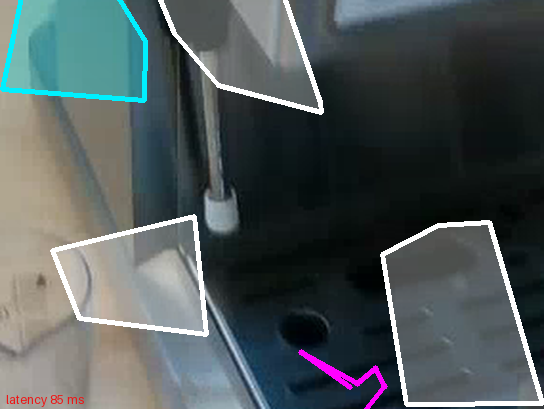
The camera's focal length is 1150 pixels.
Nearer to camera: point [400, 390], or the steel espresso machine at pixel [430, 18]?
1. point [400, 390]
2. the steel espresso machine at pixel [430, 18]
2
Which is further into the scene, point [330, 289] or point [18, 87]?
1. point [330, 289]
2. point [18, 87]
2
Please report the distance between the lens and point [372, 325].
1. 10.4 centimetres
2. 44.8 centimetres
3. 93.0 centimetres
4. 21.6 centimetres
2
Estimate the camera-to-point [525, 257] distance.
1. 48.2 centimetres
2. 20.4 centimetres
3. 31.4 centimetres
1
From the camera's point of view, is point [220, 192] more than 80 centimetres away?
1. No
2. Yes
1
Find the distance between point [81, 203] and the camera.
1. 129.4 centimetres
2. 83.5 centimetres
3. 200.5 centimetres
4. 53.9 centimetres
4
